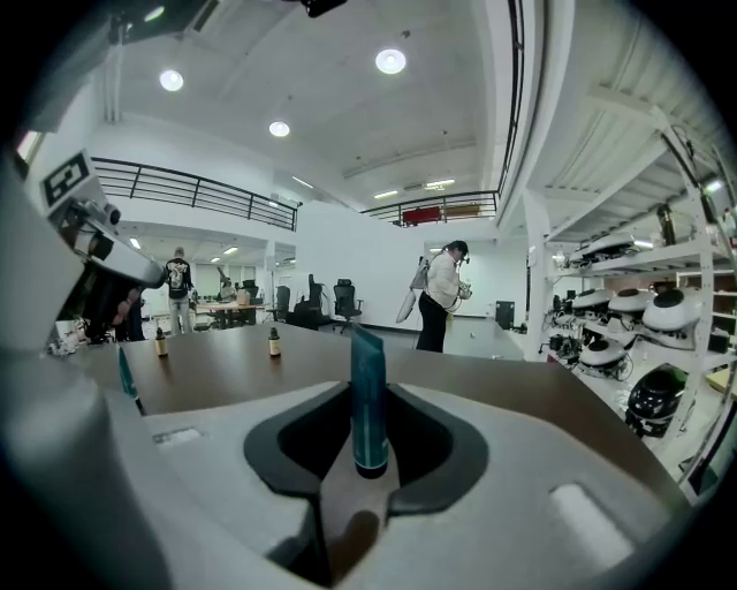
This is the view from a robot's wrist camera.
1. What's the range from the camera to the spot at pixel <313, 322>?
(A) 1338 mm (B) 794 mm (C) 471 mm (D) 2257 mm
(D) 2257 mm
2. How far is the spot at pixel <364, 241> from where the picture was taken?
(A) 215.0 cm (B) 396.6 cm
(B) 396.6 cm
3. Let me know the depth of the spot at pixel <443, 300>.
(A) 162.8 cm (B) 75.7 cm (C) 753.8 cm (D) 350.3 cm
(A) 162.8 cm
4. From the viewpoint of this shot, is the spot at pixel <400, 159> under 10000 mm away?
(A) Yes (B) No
(A) Yes
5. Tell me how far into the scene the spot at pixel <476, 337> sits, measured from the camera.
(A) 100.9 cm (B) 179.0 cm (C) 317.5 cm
(C) 317.5 cm
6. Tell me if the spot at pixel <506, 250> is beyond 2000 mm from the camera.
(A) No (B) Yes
(B) Yes
